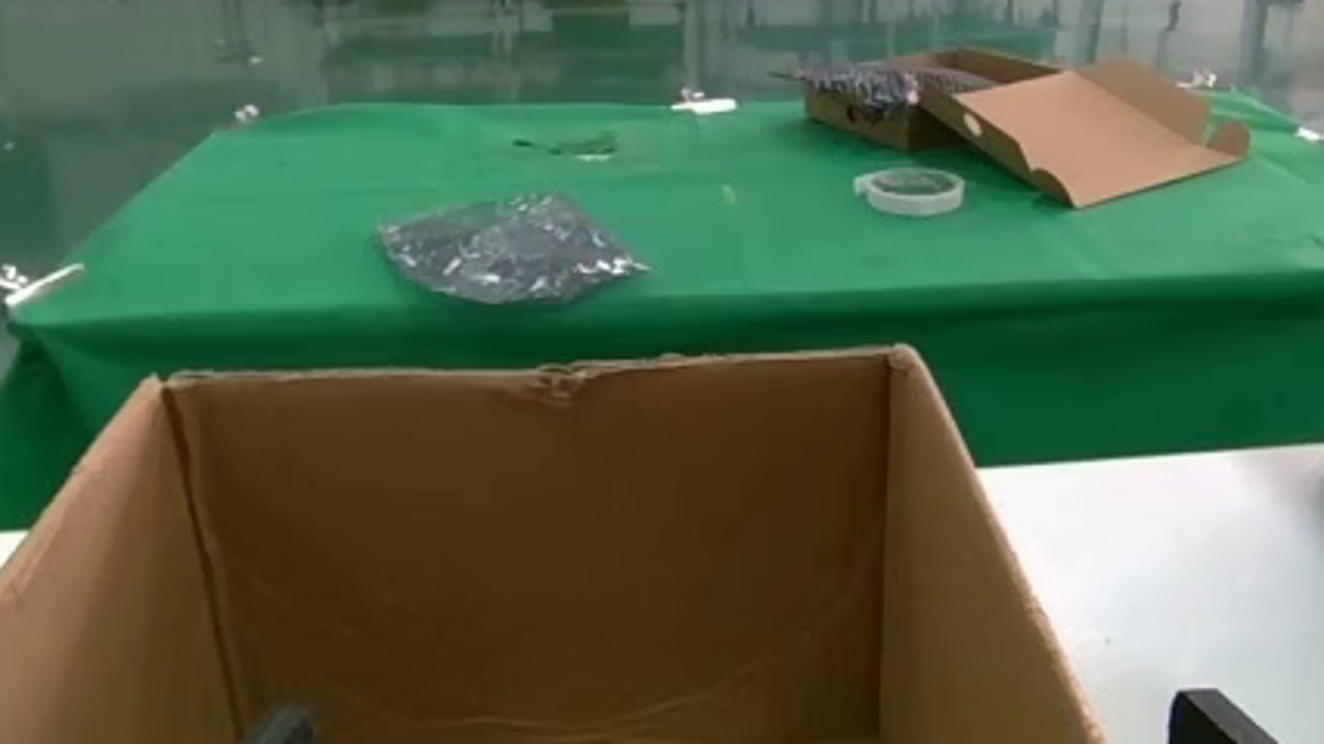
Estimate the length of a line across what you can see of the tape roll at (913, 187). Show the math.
Actual span ≈ 9.3 cm
Edge pixels: (857, 193), (965, 193)
Apparent span = 965 - 857 = 108 px
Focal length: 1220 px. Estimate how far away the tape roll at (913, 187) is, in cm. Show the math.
Distance from the camera = focal length * actual span / apparent span = 1220 * 9.3 / 108 = 105.1 cm
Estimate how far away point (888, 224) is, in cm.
101.3
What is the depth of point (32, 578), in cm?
29.9
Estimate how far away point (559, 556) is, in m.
0.407
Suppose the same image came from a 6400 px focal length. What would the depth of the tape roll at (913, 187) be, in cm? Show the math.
Distance from the camera = focal length * actual span / apparent span = 6400 * 9.3 / 108 = 551.1 cm
